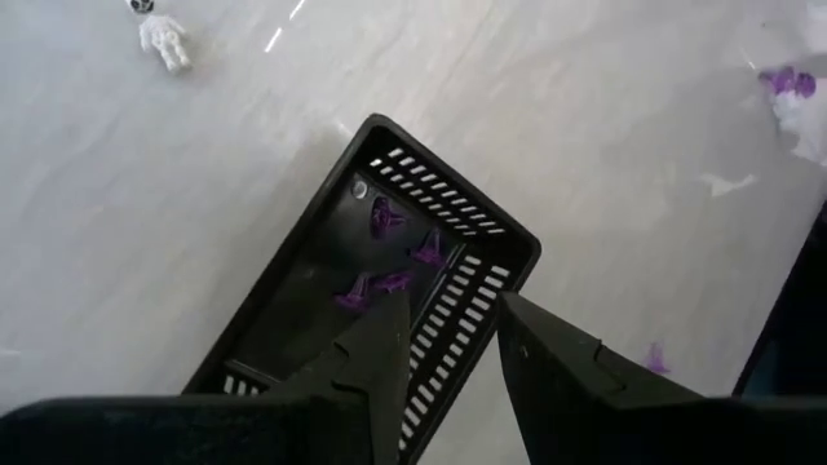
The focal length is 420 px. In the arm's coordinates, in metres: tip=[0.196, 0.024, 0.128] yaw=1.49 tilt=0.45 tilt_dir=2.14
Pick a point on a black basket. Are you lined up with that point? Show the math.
Black basket: pixel (277, 335)
Where the gripper would land: (351, 253)
Gap right in the picture ≈ -0.041 m
Gap up in the picture ≈ -0.041 m
Picture right, in the arm's axes = (cos(yaw), sin(yaw)) = (cos(1.49), sin(1.49)) = (0.081, 0.997)
Picture up, in the arm's axes = (-sin(yaw), cos(yaw)) = (-0.997, 0.081)
Move = gap right × picture right + gap up × picture up = -0.041 × (0.081, 0.997) + (-0.041) × (-0.997, 0.081) = (0.038, -0.044) m
Target = tip + move = (0.196, 0.024) + (0.038, -0.044) = (0.234, -0.020) m
Length of the move = √(0.038² + (-0.044)²) = 0.058 m
Lined up (within 0.02 m)? 0.058 ≥ 0.02, so no
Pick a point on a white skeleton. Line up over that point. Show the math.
White skeleton: pixel (162, 31)
Where the gripper would land: (351, 253)
Gap right in the picture ≈ -0.085 m
Gap up in the picture ≈ 0.106 m
Picture right, in the arm's axes = (cos(yaw), sin(yaw)) = (cos(1.49), sin(1.49)) = (0.081, 0.997)
Picture up, in the arm's axes = (-sin(yaw), cos(yaw)) = (-0.997, 0.081)
Move = gap right × picture right + gap up × picture up = -0.085 × (0.081, 0.997) + 0.106 × (-0.997, 0.081) = (-0.113, -0.076) m
Target = tip + move = (0.196, 0.024) + (-0.113, -0.076) = (0.083, -0.052) m
Length of the move = √((-0.113)² + (-0.076)²) = 0.136 m
Lined up before moving (within 0.02 m)? 0.136 ≥ 0.02, so no
